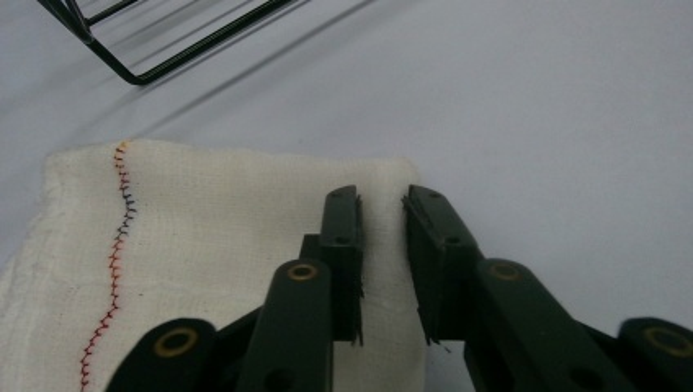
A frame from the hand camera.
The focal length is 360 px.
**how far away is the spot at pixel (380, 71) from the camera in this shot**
Approximately 14.7 cm

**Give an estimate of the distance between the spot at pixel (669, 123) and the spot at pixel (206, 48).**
Approximately 18.7 cm

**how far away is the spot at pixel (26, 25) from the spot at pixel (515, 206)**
Approximately 24.3 cm

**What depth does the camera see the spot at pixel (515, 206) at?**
Approximately 12.0 cm

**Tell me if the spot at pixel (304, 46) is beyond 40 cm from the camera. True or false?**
False

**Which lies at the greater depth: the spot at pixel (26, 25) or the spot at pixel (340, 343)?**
The spot at pixel (26, 25)

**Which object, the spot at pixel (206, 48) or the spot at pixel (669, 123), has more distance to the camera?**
The spot at pixel (206, 48)

